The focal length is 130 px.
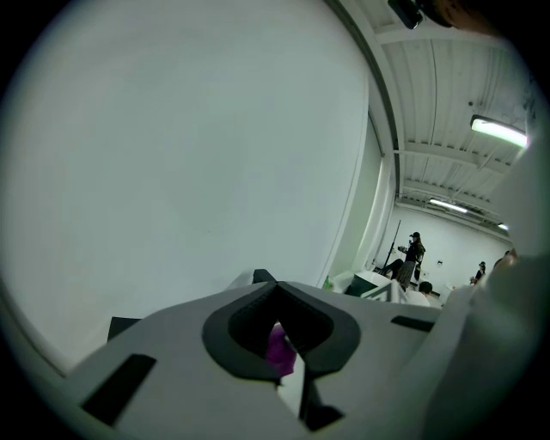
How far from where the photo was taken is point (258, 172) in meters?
0.313

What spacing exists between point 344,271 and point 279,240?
2177mm

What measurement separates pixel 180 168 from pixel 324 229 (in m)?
0.603

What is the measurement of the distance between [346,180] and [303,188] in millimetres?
377

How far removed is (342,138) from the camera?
525mm

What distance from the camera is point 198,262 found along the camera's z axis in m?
0.272

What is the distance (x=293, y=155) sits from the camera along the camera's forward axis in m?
0.368

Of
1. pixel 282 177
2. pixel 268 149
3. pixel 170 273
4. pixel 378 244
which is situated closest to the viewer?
pixel 170 273

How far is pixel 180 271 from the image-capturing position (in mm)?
248

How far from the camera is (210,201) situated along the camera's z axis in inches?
10.24

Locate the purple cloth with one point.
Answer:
(278, 349)

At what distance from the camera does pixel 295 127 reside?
1.125 feet

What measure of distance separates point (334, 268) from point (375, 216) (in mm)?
1337

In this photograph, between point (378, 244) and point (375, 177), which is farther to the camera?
point (378, 244)

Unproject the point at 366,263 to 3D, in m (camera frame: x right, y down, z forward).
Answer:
(2.210, 1.059, 2.694)

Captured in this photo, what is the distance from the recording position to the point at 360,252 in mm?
2164

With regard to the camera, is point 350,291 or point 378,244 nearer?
point 350,291

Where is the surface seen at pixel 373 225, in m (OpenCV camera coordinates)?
(1.783, 0.103, 2.040)
